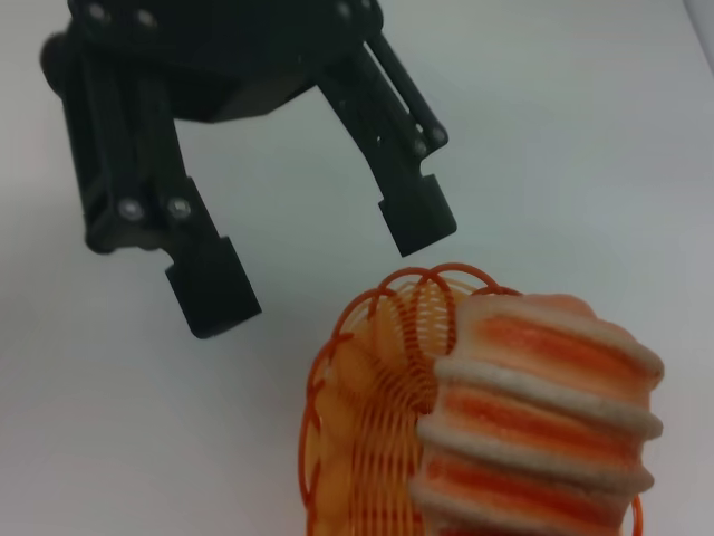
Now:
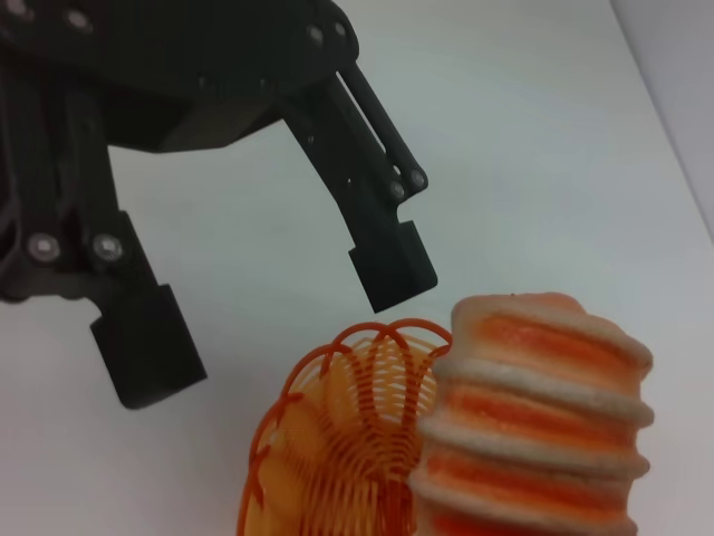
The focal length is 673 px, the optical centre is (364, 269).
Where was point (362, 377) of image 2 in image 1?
[406, 318]
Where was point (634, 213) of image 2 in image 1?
[675, 152]
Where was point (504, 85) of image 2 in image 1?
[544, 25]
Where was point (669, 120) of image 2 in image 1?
out of view
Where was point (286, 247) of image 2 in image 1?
[331, 197]
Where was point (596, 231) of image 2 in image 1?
[636, 171]
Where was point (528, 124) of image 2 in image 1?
[568, 64]
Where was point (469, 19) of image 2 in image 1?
out of view
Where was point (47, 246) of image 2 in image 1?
[133, 208]
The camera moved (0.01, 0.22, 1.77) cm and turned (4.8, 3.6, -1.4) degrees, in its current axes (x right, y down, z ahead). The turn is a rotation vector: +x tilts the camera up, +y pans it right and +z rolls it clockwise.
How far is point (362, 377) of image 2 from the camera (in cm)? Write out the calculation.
In image 1: (406, 318)
Lens distortion: small
Corrected for the turn = (406, 318) rotated by (-4.8, -3.6, 1.4) degrees = (362, 376)
Disparity in y = 376 - 377 = -1 px, too small to triangulate
Depth: about 27.0 cm
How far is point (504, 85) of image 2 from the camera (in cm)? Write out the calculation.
In image 1: (544, 25)
Lens distortion: small
Corrected for the turn = (544, 25) rotated by (-4.8, -3.6, 1.4) degrees = (500, 94)
Disparity in y = 94 - 85 = 9 px, too small to triangulate
Depth: about 47.7 cm
